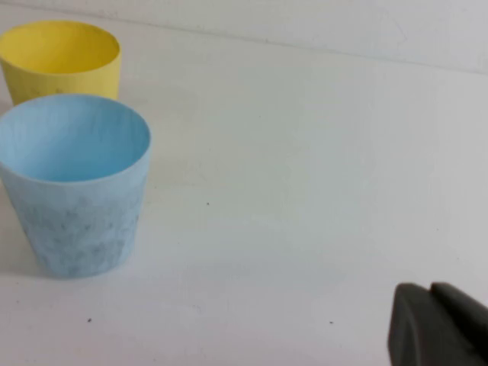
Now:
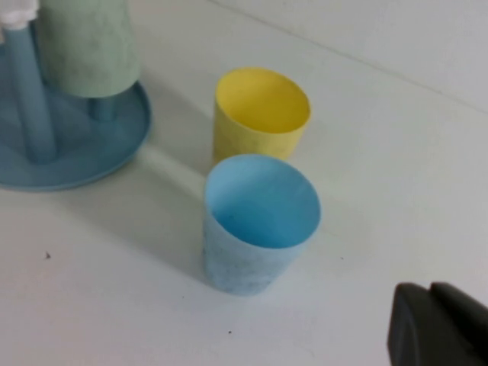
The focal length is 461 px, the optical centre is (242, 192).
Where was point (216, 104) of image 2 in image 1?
[1, 61]
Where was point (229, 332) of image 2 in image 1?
[88, 320]
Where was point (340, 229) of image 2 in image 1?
[200, 180]
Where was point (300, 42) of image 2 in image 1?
[116, 23]
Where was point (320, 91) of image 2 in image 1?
[148, 61]
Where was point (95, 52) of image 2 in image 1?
out of view
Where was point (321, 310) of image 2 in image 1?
[198, 264]
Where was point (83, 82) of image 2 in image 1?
out of view
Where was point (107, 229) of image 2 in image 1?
out of view
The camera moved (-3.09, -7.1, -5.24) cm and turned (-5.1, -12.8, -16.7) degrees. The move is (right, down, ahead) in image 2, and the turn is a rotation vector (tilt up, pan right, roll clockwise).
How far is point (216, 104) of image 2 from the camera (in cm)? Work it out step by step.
In image 1: (1, 61)
Lens distortion: small
With the camera's turn undone = (1, 61) rotated by (5.1, 12.8, 16.7) degrees = (163, -20)
Shift in y = -20 - 104 = -124 px
Pixels from centre = -20 - 192 = -212 px
Depth = (focal length × move down - pixels from centre × move ahead) / shift = (461 × (-7.1) - (-212) × (-5.24)) / (-124) = (-3273.1 - 1110.88) / (-124) = -4383.98 / (-124) = 35.4 cm
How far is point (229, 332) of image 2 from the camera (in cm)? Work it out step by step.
In image 1: (88, 320)
Lens distortion: small
With the camera's turn undone = (88, 320) rotated by (5.1, 12.8, 16.7) degrees = (174, 240)
Shift in y = 240 - 332 = -92 px
Pixels from centre = 240 - 192 = 48 px
Depth = (focal length × move down - pixels from centre × move ahead) / shift = (461 × (-7.1) - 48 × (-5.24)) / (-92) = (-3273.1 - (-251.52)) / (-92) = -3021.58 / (-92) = 32.8 cm
